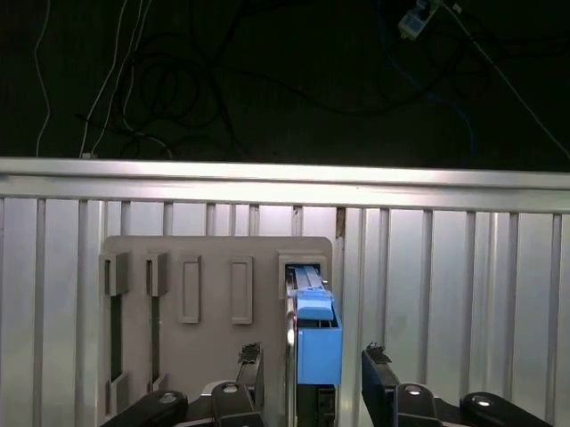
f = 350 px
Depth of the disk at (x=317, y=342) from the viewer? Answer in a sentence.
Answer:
The disk at (x=317, y=342) lies at roughly 16.5 centimeters from the camera.
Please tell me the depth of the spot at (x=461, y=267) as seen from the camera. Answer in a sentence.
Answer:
The depth of the spot at (x=461, y=267) is 32.2 centimeters.
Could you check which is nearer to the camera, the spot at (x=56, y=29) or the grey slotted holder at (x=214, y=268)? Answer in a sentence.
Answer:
Between the grey slotted holder at (x=214, y=268) and the spot at (x=56, y=29), the nearer to the camera turns out to be the grey slotted holder at (x=214, y=268).
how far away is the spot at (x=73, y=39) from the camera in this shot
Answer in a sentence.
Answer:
Seen from the camera, the spot at (x=73, y=39) lies at a depth of 117.7 centimeters.
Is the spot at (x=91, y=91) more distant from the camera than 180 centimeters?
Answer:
no
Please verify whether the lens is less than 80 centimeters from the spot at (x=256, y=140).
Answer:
no
